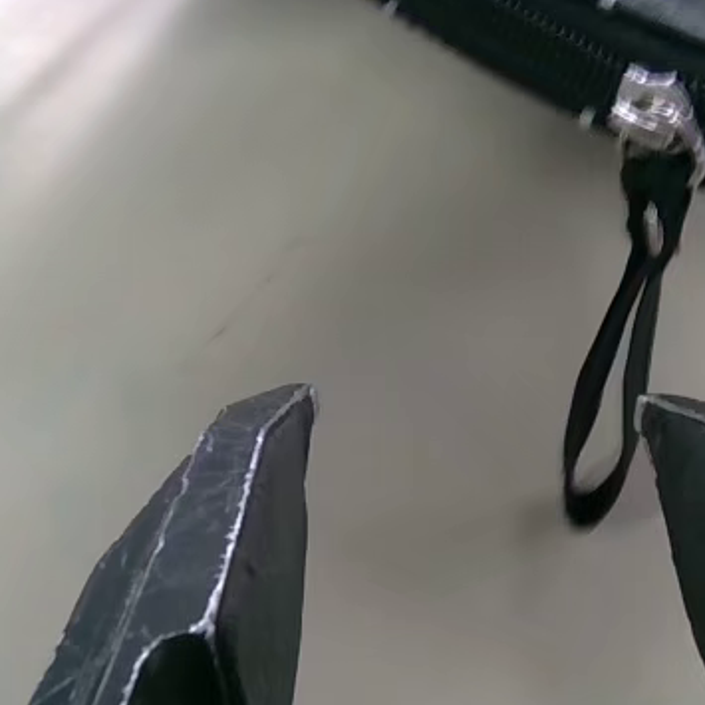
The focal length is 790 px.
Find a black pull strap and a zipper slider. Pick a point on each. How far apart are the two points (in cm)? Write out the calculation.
Black pull strap: pixel (656, 179), depth ~ 12.6 cm
Zipper slider: pixel (652, 114), depth ~ 11.9 cm
Difference in the image plane ~ 0.9 cm
Depth difference = 12.6 - 11.9 = 0.7 cm
Distance = sqrt(difference in the image plane**2 + depth difference**2) = sqrt(0.9**2 + 0.7**2) = 1.1 cm
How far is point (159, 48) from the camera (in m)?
0.237
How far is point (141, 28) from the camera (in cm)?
24.2
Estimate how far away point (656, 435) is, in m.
0.096
